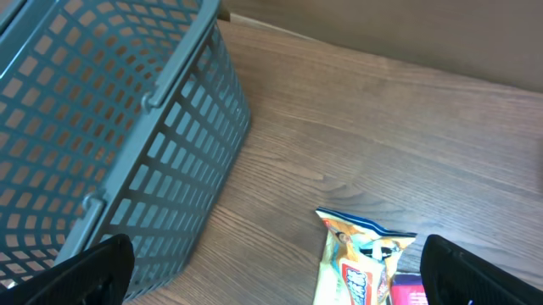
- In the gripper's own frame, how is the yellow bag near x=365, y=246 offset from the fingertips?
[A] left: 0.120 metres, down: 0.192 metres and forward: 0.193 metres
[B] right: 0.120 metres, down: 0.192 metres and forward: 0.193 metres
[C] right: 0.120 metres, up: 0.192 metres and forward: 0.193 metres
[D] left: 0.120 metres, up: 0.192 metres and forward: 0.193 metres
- [B]
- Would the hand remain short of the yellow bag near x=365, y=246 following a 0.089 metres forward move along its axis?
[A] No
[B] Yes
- [B]
